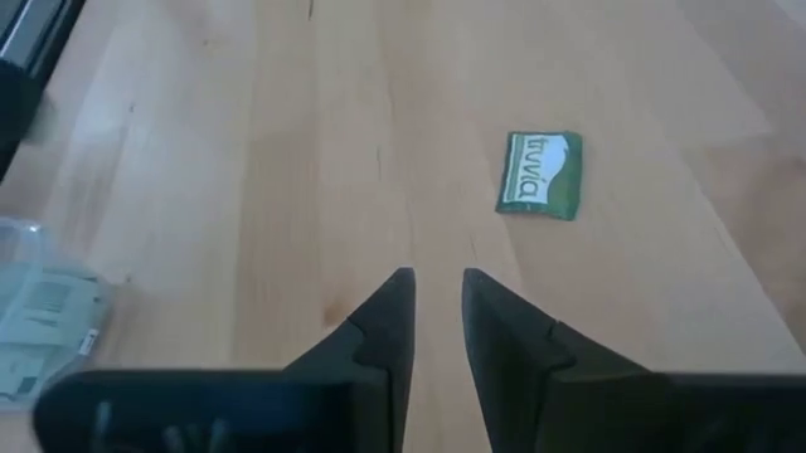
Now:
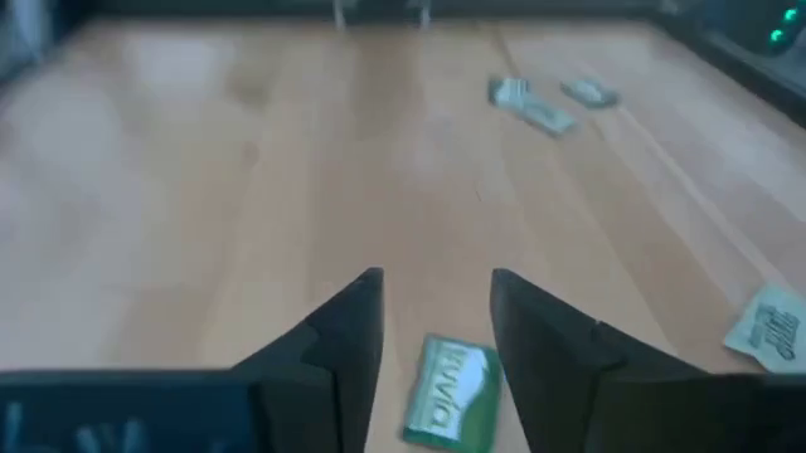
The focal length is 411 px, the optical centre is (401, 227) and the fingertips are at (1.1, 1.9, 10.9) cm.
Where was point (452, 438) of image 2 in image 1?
[542, 202]
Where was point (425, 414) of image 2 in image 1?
[516, 190]
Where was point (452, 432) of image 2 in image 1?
[541, 197]
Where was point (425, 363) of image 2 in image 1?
[511, 154]
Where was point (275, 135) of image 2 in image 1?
out of view
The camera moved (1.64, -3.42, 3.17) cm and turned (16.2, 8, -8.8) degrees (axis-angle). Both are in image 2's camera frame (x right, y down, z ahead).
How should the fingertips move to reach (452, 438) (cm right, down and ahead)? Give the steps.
Same point in image 1: (542, 202)
Lens distortion: small
With the camera's turn undone = (542, 202) rotated by (-16.2, -8, 8.8) degrees = (477, 336)
Parallax in y = 336 - 438 = -102 px
Pixels from centre = 336 - 227 = 109 px
Depth = (focal length * move down - pixels from centre * move ahead) / parallax = (411 * (-3.42) - 109 * 3.17) / (-102) = (-1405.62 - 345.53) / (-102) = -1751.15 / (-102) = 17.2 cm
Right of the camera = (x - centre x) * depth / focal length = (452 - 401) * 17.2 / 411 = 2.1 cm
Down from the camera = (y - centre y) * depth / focal length = (438 - 227) * 17.2 / 411 = 8.8 cm
Offset = (right, down, depth) - fingertips = (2.1, 8.8, 17.2) - (1.1, 1.9, 10.9) = (1.0, 6.9, 6.3) cm
Between the fingers? no
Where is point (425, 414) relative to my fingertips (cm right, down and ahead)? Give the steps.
Same point in image 1: (516, 190)
Lens distortion: small
With the camera's turn undone = (516, 190) rotated by (-16.2, -8, 8.8) degrees = (453, 320)
Parallax in y = 320 - 414 = -94 px
Pixels from centre = 320 - 227 = 93 px
Depth = (focal length * move down - pixels from centre * move ahead) / parallax = (411 * (-3.42) - 93 * 3.17) / (-94) = (-1405.62 - 294.81) / (-94) = -1700.43 / (-94) = 18.1 cm
Right of the camera = (x - centre x) * depth / focal length = (425 - 401) * 18.1 / 411 = 1.1 cm
Down from the camera = (y - centre y) * depth / focal length = (414 - 227) * 18.1 / 411 = 8.2 cm
Offset = (right, down, depth) - fingertips = (1.1, 8.2, 18.1) - (1.1, 1.9, 10.9) = (0.0, 6.3, 7.2) cm
Between the fingers? no
